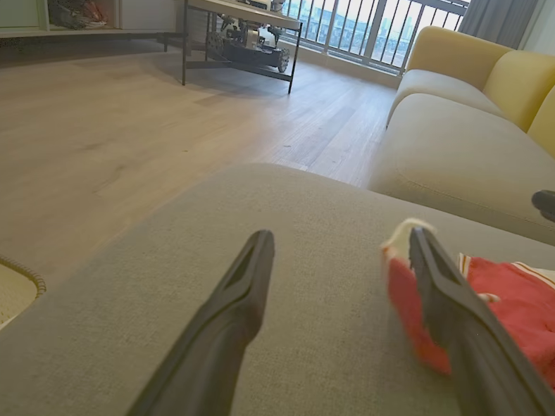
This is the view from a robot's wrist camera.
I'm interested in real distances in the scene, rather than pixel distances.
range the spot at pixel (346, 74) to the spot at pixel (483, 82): 117 cm.
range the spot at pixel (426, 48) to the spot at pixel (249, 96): 131 cm.
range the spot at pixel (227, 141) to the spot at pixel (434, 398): 125 cm.
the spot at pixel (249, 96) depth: 189 cm.
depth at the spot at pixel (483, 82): 203 cm.
